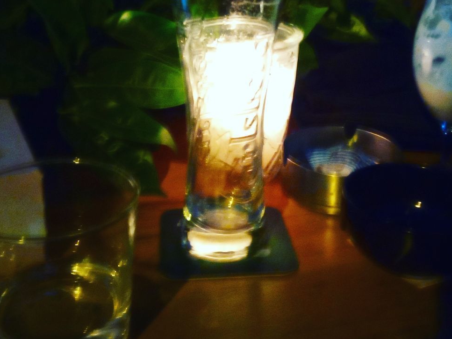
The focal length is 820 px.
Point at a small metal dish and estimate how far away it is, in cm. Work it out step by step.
Location: (329, 162)
Endpoints: (283, 183), (388, 137)
Size in the image = √((388 - 283)² + (183 - 137)²) = 115 px
True size ≈ 8.1 cm
Depth = focal length · true size / size in the image = 820 · 8.1 / 115 = 57.8 cm
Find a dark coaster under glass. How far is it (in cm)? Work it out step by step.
Location: (255, 263)
Endpoints: (159, 252), (293, 250)
Size in the image = √((293 - 159)² + (252 - 250)²) = 134 px
True size ≈ 8.0 cm
Depth = focal length · true size / size in the image = 820 · 8.0 / 134 = 49.0 cm
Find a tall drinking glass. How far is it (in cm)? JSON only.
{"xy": [225, 89], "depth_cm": 47.7}
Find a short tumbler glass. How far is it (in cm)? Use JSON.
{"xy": [51, 265], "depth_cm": 42.7}
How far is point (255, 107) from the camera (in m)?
0.483
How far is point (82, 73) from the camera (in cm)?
52.5
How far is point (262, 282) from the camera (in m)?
0.467
